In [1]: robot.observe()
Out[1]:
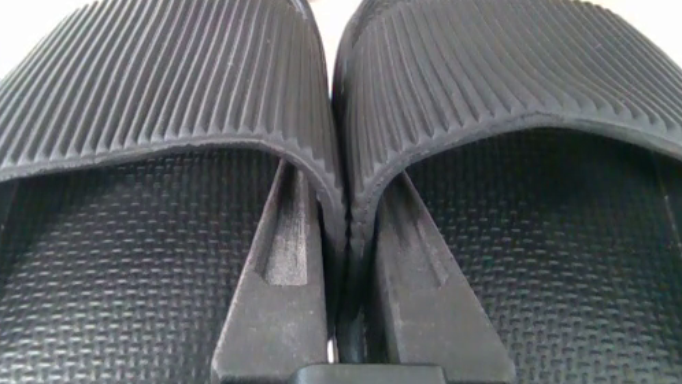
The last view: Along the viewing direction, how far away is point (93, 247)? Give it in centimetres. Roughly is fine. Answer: ~11 cm
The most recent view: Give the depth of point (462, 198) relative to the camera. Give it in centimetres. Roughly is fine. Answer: ~13 cm
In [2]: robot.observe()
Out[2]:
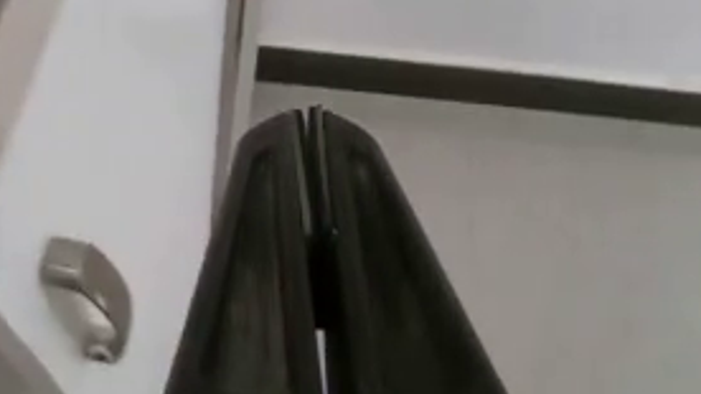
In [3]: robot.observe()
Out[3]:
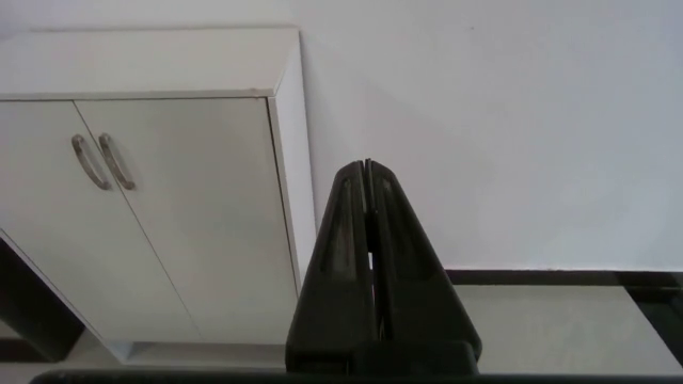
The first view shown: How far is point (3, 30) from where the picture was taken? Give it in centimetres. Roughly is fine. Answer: ~42 cm
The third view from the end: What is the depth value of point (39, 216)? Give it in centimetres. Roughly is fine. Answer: ~11 cm
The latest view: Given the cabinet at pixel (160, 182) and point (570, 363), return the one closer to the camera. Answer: The cabinet at pixel (160, 182)
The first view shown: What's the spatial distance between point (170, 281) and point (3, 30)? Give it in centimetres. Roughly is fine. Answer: ~46 cm
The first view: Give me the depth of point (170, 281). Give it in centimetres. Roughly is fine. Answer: ~11 cm
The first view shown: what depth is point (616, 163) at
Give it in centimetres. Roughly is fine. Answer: ~13 cm
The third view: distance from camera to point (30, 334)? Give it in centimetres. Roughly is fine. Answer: ~102 cm
